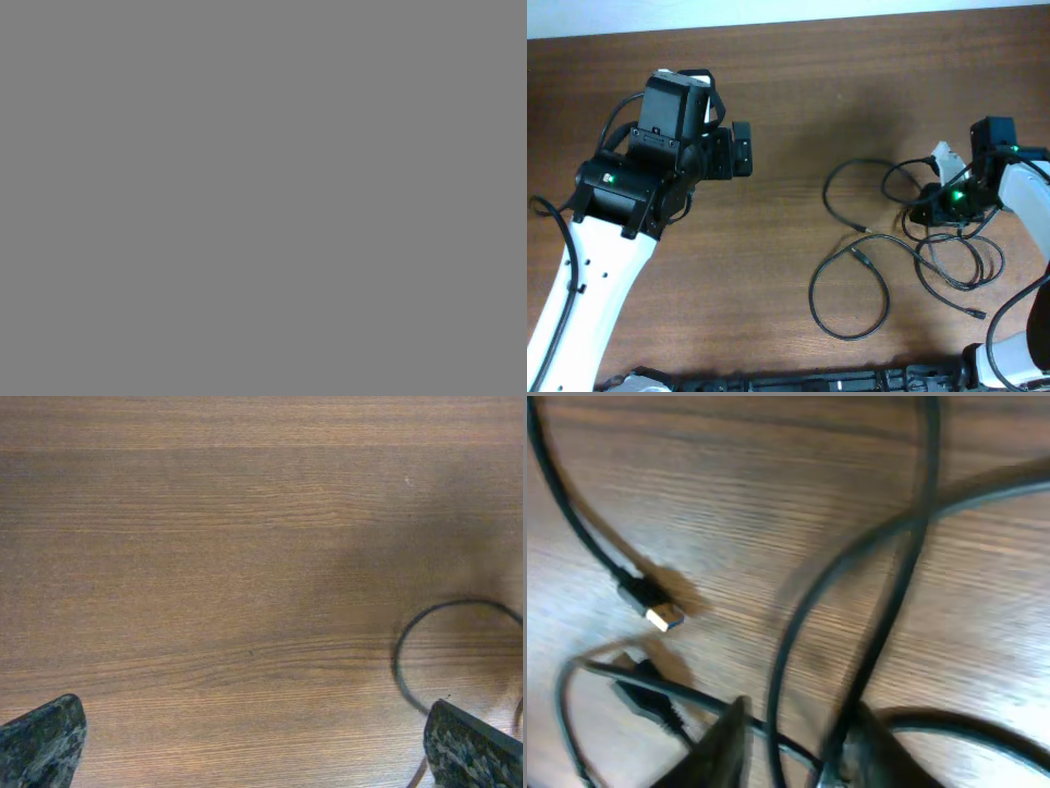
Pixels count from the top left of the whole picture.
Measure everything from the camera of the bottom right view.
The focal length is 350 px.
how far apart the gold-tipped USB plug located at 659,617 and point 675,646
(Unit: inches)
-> 0.9 in.
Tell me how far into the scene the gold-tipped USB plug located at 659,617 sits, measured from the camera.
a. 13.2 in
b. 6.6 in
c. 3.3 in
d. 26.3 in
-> b.
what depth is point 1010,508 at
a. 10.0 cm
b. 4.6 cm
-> a.
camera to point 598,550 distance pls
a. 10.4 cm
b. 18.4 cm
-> b.
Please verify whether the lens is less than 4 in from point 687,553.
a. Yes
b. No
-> b.
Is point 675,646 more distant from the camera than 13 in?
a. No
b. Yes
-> a.
